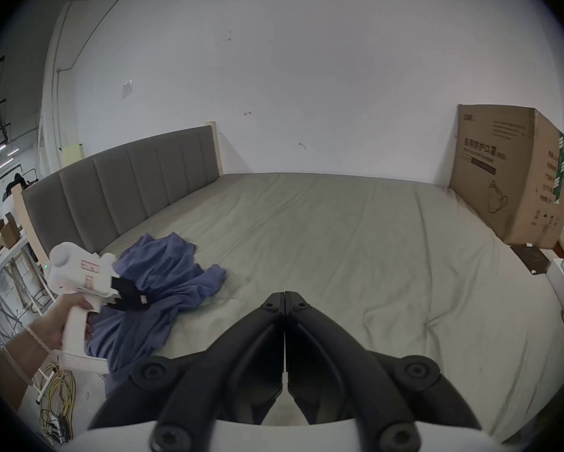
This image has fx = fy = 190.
- lens-to-point <431, 204> distance (millimetres): 628
- point <181, 141> depth value (millimetres): 848
- camera-to-point <144, 276> distance (millimetres): 388
- range point <224, 109> to point <219, 253> (millimetres): 1011
- depth to point <221, 254> (millimetres): 480
- depth order point <270, 309> vs point <219, 253> - farther: point <219, 253>
- lens-to-point <224, 109> distance (millimetres): 1030
